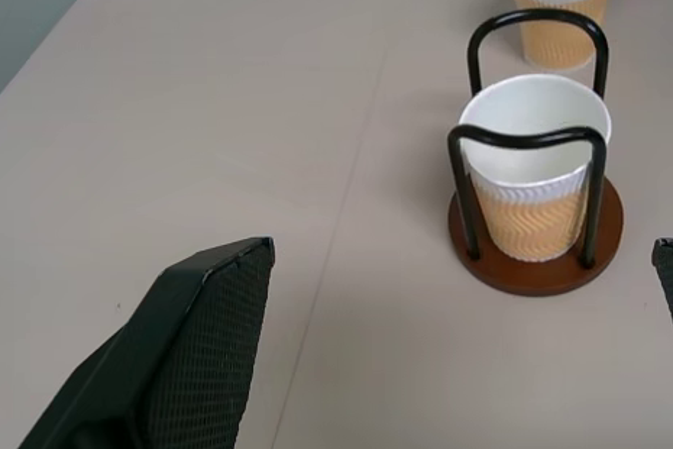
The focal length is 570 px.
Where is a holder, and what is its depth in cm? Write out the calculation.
Position in the image: (569, 271)
Edges: (449, 210), (621, 210)
Apparent size = 621 − 449 = 172 px
Actual size ≈ 10.3 cm
Distance from the camera = focal length × actual size / apparent size = 570 × 10.3 / 172 = 34.1 cm
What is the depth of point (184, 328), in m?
0.067
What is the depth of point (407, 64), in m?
0.442
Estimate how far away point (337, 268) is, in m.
0.355
